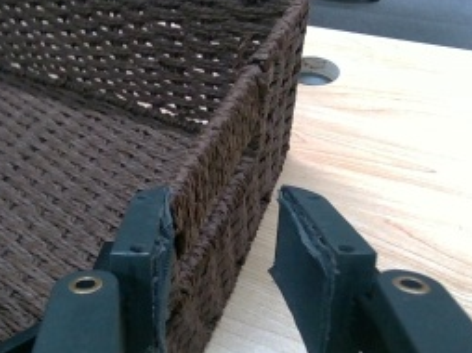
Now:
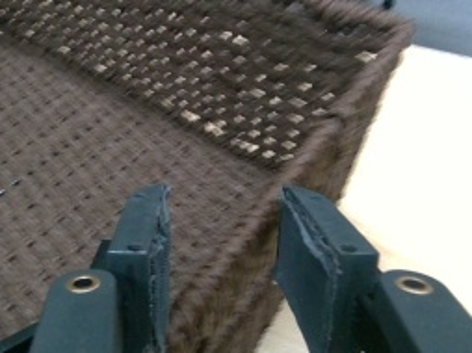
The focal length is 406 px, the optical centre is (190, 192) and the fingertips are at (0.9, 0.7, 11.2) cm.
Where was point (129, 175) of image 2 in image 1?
[96, 165]
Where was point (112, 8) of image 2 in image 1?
[54, 18]
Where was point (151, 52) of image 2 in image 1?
[97, 53]
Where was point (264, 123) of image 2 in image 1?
[208, 98]
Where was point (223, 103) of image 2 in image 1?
[170, 87]
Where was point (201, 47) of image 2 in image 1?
[141, 40]
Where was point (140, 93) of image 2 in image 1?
[93, 94]
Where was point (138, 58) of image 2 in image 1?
[86, 61]
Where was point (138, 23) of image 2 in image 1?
[80, 28]
